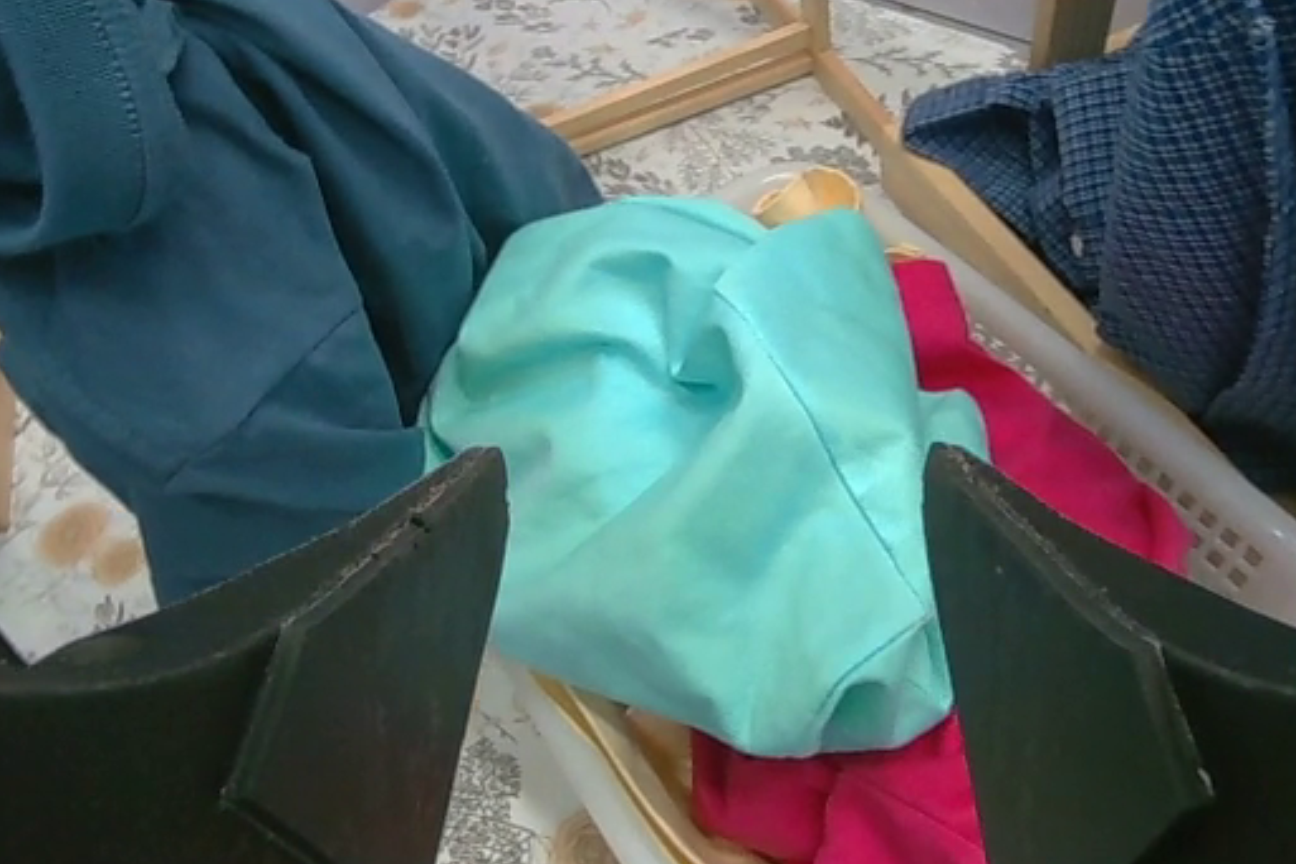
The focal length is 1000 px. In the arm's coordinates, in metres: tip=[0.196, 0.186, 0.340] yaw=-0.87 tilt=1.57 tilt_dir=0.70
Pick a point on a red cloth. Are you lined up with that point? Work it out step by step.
Red cloth: at (870, 829)
Where the gripper would land if it went straight down: (803, 828)
Gap right in the picture ≈ 0.020 m
Gap up in the picture ≈ -0.004 m
Picture right, in the arm's axes = (cos(yaw), sin(yaw)) = (cos(-0.87), sin(-0.87)) = (0.645, -0.764)
Picture up, in the arm's axes = (-sin(yaw), cos(yaw)) = (0.764, 0.645)
Move = gap right × picture right + gap up × picture up = 0.020 × (0.645, -0.764) + (-0.004) × (0.764, 0.645) = (0.010, -0.018) m
Target = tip + move = (0.196, 0.186) + (0.010, -0.018) = (0.206, 0.168) m
Distance to move = √(0.010² + (-0.018)²) = 0.021 m
Lined up (within 0.02 m)? 0.021 ≥ 0.02, so no
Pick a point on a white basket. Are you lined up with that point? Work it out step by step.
White basket: at (1254, 557)
Where the gripper would land if it went straight down: (803, 828)
Gap right in the picture ≈ 0.175 m
Gap up in the picture ≈ 0.098 m
Picture right, in the arm's axes = (cos(yaw), sin(yaw)) = (cos(-0.87), sin(-0.87)) = (0.645, -0.764)
Picture up, in the arm's axes = (-sin(yaw), cos(yaw)) = (0.764, 0.645)
Move = gap right × picture right + gap up × picture up = 0.175 × (0.645, -0.764) + 0.098 × (0.764, 0.645) = (0.188, -0.070) m
Target = tip + move = (0.196, 0.186) + (0.188, -0.070) = (0.384, 0.116) m
Distance to move = √(0.188² + (-0.070)²) = 0.201 m
Lined up (within 0.02 m)? 0.201 ≥ 0.02, so no
